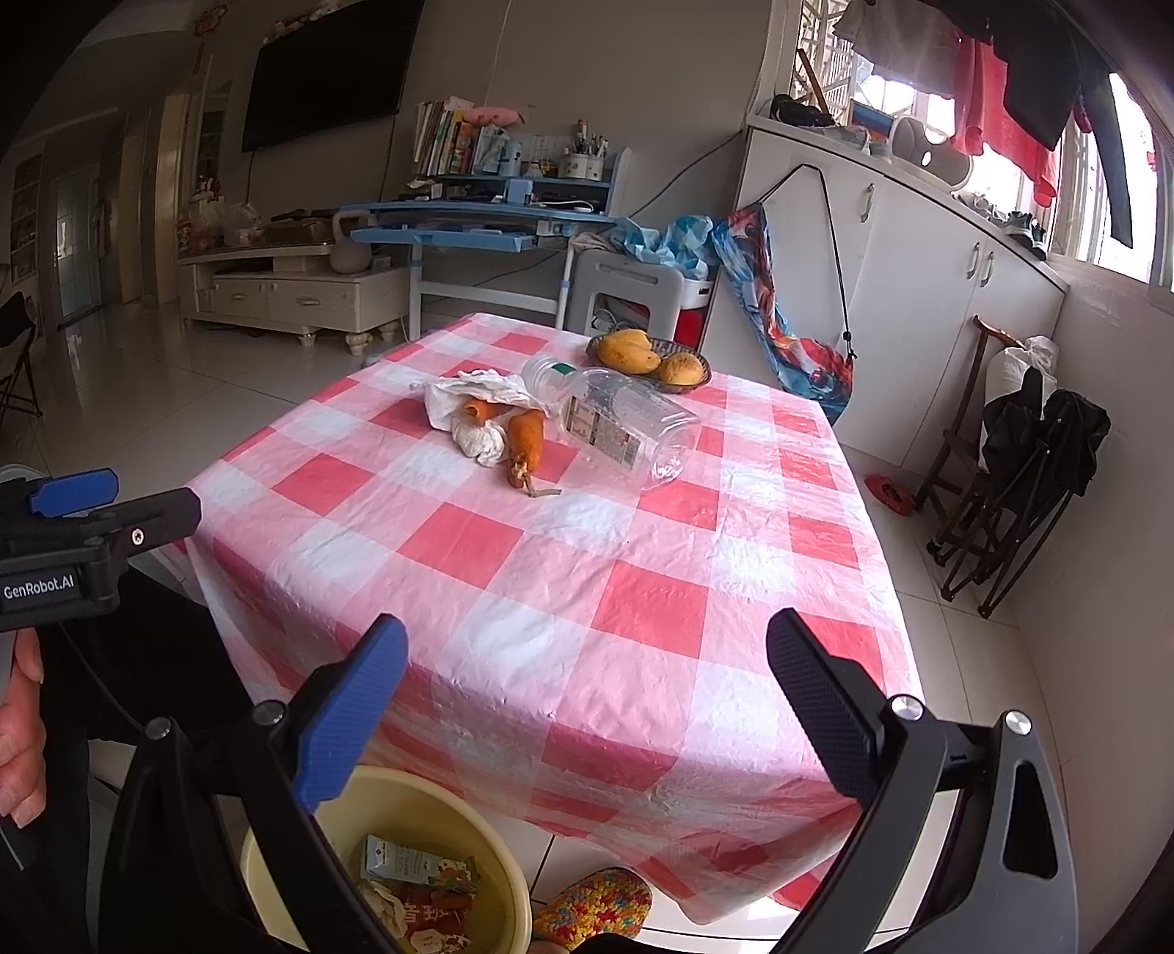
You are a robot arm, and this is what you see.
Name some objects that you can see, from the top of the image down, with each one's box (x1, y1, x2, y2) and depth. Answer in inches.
- blue desk: [342, 200, 616, 341], 40.5 in
- gray plastic stool: [566, 250, 685, 341], 44.6 in
- yellow mango: [598, 335, 660, 374], 18.4 in
- yellow mango: [657, 352, 704, 386], 18.4 in
- clear plastic jar: [522, 356, 701, 489], 11.5 in
- white crumpled tissue: [412, 369, 542, 467], 12.3 in
- orange carrot: [462, 397, 511, 424], 12.3 in
- orange carrot: [507, 409, 560, 497], 12.4 in
- yellow trash bin: [241, 765, 532, 954], 12.0 in

